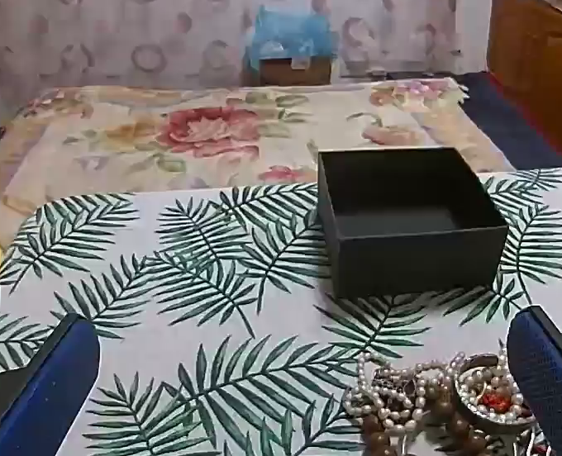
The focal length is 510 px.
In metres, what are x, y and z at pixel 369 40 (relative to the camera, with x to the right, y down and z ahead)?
(0.395, -0.841, 2.155)

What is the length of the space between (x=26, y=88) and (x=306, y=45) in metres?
1.299

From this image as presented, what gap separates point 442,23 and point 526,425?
222.7 centimetres

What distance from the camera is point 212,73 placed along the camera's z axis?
2.177 m

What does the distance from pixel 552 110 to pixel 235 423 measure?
1.988 m

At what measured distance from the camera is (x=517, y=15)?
194.6 centimetres

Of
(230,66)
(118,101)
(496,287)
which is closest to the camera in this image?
(496,287)

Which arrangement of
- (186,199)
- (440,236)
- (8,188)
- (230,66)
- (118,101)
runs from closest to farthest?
(440,236)
(186,199)
(8,188)
(118,101)
(230,66)

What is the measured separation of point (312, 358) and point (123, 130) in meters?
1.093

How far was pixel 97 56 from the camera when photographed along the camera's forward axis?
205.8 centimetres

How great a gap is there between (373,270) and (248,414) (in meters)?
0.134

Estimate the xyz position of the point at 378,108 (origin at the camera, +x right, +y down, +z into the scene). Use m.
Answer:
(0.274, -0.335, 1.390)

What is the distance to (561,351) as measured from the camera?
0.287 feet

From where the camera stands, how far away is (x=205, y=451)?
10.67 inches

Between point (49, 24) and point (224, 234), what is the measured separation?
1991 mm

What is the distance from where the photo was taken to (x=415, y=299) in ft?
1.207

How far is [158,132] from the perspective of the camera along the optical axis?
1281 mm

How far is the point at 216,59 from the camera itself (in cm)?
214.5

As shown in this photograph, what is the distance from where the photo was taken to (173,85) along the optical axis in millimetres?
2179

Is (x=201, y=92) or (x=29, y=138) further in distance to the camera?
(x=201, y=92)

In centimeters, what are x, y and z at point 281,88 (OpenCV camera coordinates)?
(0.0, -41.8, 149.6)

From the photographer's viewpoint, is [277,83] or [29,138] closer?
[29,138]
